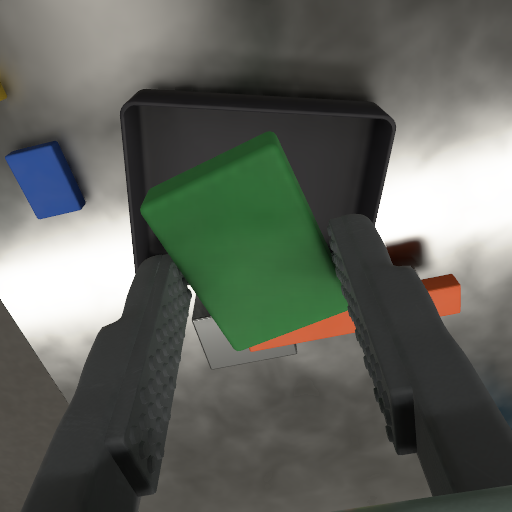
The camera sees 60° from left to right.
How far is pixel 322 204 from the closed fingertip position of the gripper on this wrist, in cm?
24.0

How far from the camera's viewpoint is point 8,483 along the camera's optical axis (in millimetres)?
2036

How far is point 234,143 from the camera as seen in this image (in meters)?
0.338

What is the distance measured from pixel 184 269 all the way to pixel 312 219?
0.036 m

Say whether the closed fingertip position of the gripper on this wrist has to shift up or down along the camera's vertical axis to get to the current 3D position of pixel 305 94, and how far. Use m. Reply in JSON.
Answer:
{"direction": "up", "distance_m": 0.112}

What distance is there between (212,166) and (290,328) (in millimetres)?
52

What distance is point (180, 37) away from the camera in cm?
30.3

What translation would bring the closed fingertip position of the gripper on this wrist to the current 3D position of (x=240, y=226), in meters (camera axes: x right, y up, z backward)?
(-0.004, 0.002, 0.023)

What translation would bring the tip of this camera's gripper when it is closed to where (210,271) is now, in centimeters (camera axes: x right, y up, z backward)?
(-1.2, -0.9, 1.6)

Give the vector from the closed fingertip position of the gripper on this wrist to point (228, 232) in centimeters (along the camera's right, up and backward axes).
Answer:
(-0.7, 0.1, 2.2)

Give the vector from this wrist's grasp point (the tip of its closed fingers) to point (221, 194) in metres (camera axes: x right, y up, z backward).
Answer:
(-0.008, 0.010, 0.027)

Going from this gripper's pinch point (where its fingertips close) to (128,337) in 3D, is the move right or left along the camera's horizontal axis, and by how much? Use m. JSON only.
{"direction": "left", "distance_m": 0.026}

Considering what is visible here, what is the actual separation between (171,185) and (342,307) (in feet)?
0.189

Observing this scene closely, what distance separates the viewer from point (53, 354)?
0.447m

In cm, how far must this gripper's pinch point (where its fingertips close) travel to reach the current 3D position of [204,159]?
22.4

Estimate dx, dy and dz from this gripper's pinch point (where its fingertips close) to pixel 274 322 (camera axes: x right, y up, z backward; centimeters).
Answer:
(0.5, -2.4, 0.6)

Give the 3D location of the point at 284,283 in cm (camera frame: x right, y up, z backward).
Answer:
(0.8, -0.7, -12.1)

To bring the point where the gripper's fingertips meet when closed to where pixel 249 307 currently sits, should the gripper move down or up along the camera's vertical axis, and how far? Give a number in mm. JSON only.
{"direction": "down", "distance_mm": 20}

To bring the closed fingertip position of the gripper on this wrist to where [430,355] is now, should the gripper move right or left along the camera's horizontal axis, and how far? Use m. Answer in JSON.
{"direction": "right", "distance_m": 0.028}

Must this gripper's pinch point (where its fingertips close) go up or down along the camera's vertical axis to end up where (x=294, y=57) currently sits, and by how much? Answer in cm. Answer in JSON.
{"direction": "up", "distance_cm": 13.3}
